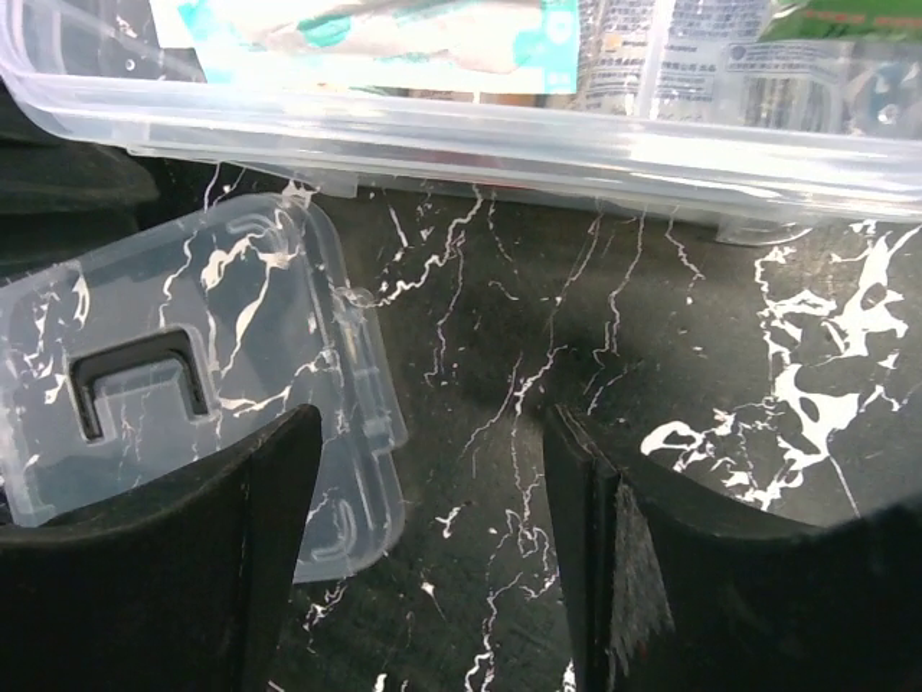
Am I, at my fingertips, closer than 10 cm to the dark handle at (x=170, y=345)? nope
